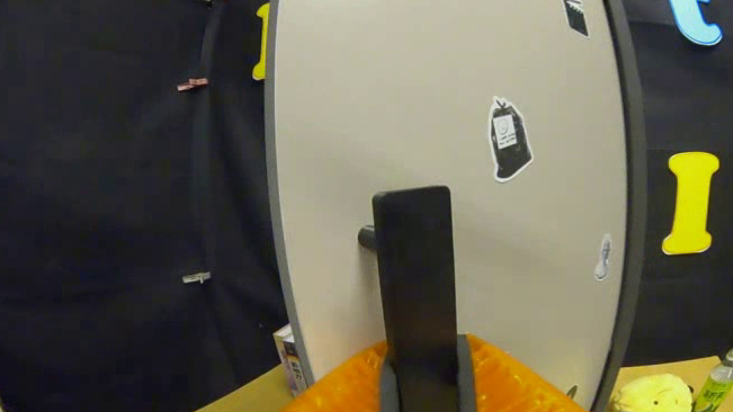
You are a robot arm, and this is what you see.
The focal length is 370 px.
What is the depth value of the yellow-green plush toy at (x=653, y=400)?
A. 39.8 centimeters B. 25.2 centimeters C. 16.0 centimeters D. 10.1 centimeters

A.

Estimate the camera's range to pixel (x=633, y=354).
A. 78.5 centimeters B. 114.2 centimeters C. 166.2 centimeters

A.

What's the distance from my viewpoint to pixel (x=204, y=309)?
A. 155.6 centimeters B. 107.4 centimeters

B.

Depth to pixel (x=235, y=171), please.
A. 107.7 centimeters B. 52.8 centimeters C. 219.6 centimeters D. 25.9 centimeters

A.

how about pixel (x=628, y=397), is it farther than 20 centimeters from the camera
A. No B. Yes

B.

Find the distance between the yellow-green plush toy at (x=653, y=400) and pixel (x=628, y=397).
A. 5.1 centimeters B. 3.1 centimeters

A.

